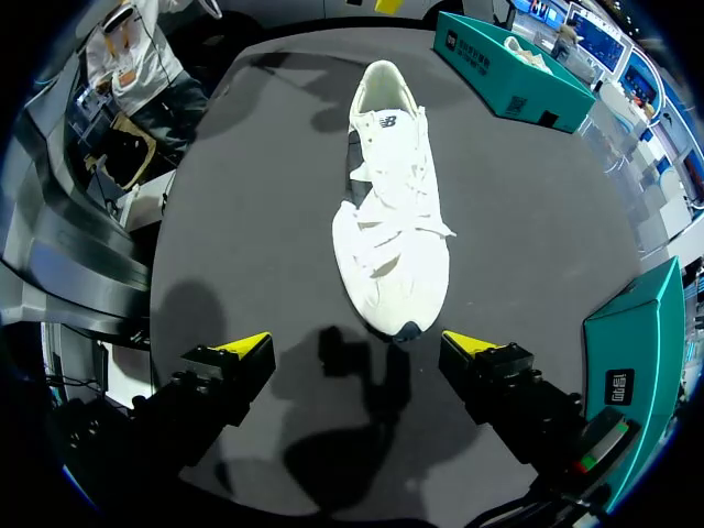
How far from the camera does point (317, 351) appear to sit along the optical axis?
0.711ft

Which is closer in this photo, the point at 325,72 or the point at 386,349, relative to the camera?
the point at 386,349

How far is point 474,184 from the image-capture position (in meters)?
0.282

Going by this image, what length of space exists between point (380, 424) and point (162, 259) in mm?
357

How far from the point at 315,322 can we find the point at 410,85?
0.460 metres

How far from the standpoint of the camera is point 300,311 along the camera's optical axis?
231mm

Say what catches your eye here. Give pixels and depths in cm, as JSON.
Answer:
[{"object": "shoe", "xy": [393, 227], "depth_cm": 18.2}]

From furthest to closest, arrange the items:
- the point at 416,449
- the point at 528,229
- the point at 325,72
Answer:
the point at 325,72, the point at 528,229, the point at 416,449

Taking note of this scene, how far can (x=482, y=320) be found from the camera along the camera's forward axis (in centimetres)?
22.1

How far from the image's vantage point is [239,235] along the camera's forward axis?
26.4 cm

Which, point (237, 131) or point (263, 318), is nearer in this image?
point (263, 318)

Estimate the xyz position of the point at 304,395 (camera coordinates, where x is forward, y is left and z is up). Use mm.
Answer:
(200, 53, -144)

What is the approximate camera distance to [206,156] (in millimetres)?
320

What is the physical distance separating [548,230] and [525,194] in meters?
0.065

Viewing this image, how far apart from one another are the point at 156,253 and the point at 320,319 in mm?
279

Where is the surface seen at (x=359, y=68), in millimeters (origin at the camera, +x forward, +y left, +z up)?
(402, -5, 412)

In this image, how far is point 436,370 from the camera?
206 millimetres

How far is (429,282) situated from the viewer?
167 mm
